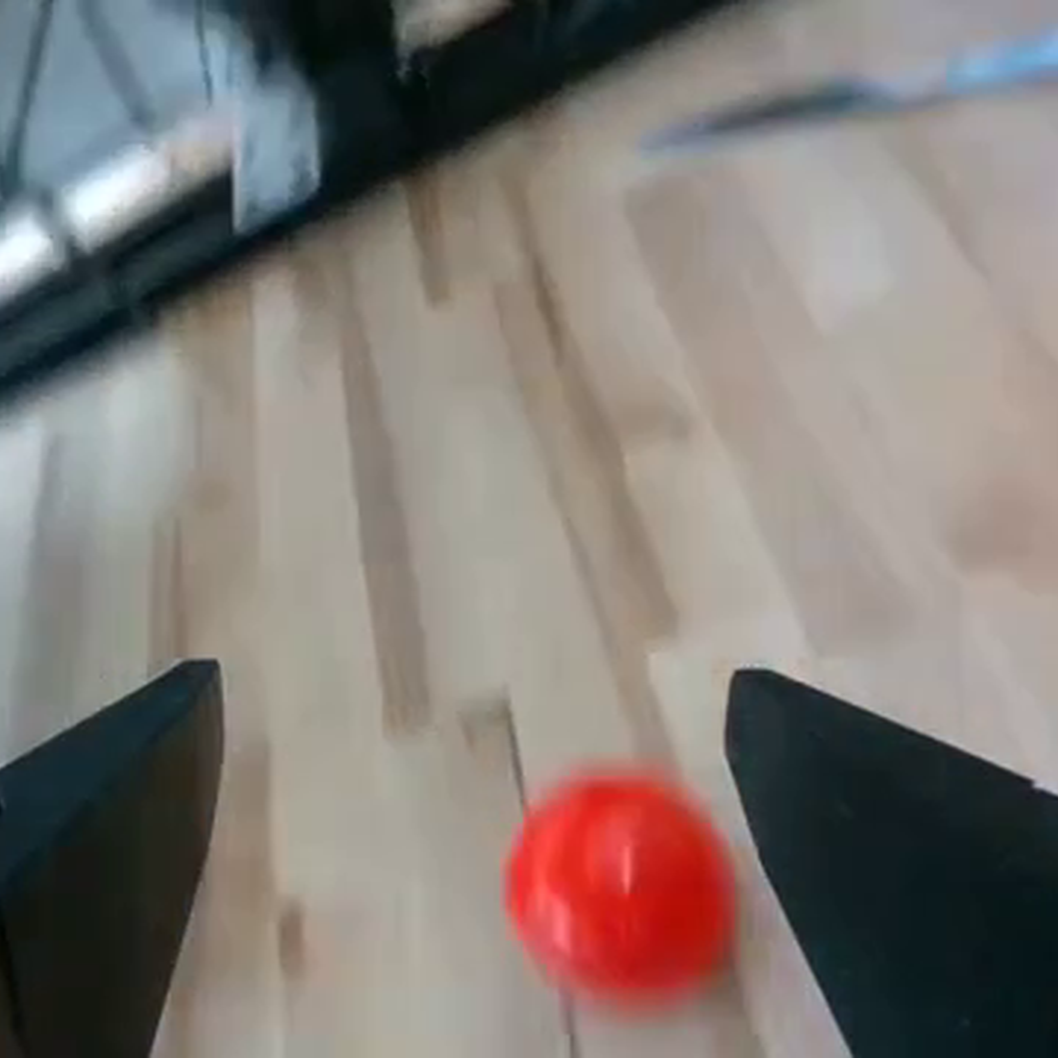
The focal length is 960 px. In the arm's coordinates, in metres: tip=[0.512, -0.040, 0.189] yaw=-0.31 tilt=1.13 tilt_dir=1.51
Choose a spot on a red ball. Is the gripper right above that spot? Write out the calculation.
Red ball: at (618, 886)
Spot straight below the gripper: (760, 1034)
Gap right in the picture ≈ -0.017 m
Gap up in the picture ≈ 0.024 m
Picture right, in the arm's axes = (cos(yaw), sin(yaw)) = (cos(-0.31), sin(-0.31)) = (0.952, -0.305)
Picture up, in the arm's axes = (-sin(yaw), cos(yaw)) = (0.305, 0.952)
Move = gap right × picture right + gap up × picture up = -0.017 × (0.952, -0.305) + 0.024 × (0.305, 0.952) = (-0.009, 0.028) m
New position = tip + move = (0.512, -0.040) + (-0.009, 0.028) = (0.503, -0.012) m
Distance to move = √((-0.009)² + 0.028²) = 0.029 m
Lined up (within 0.02 m)? 0.029 ≥ 0.02, so no
